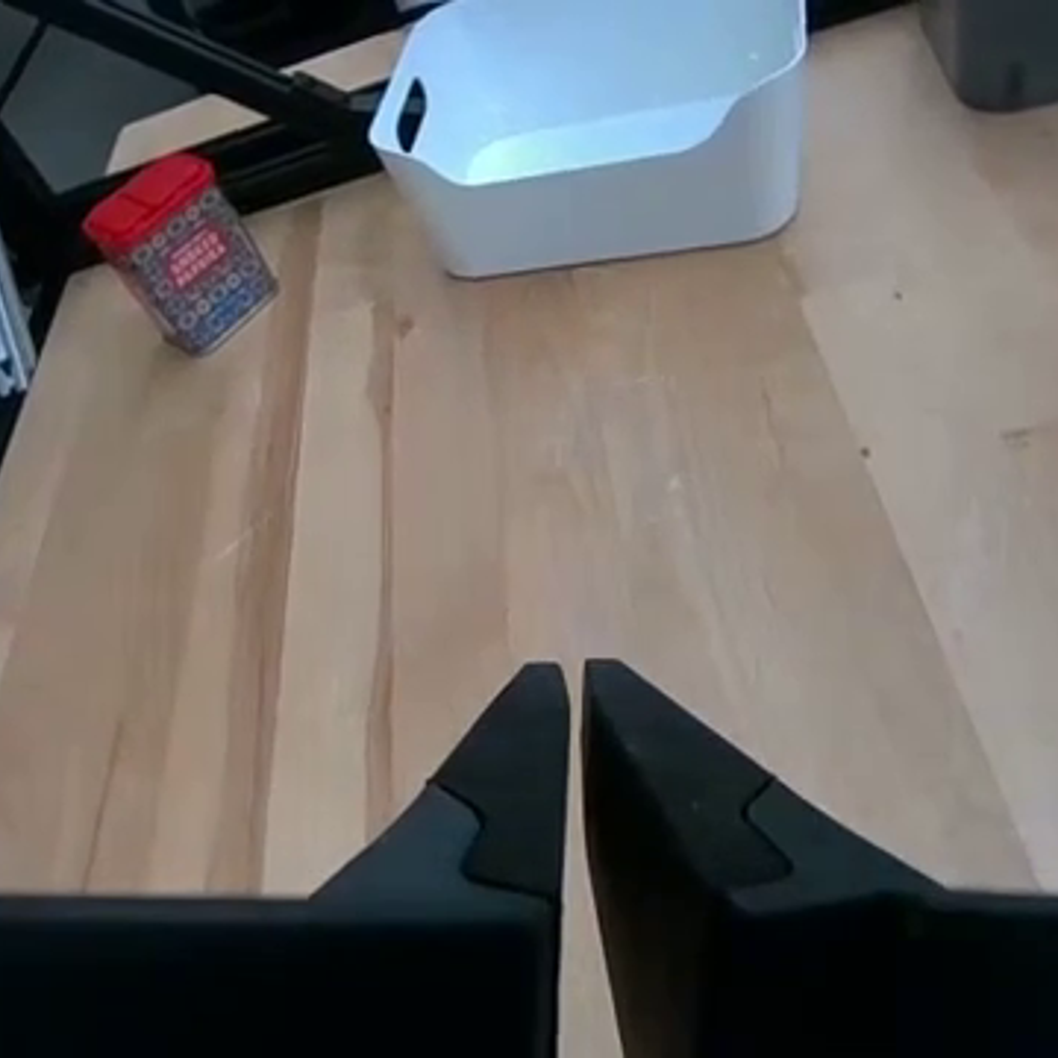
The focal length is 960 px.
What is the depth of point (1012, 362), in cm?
35.7
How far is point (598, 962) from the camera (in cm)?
27.7
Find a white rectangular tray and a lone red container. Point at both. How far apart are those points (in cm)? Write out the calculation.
White rectangular tray: pixel (606, 133), depth ≈ 53.0 cm
Lone red container: pixel (183, 251), depth ≈ 49.0 cm
Gap in the image plane ≈ 23.7 cm
Depth gap = 53.0 - 49.0 = 4.0 cm
Straight-line distance = √(gap in the image plane² + depth gap²) = √(23.7² + 4.0²) = 24.0 cm
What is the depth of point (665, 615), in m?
0.339
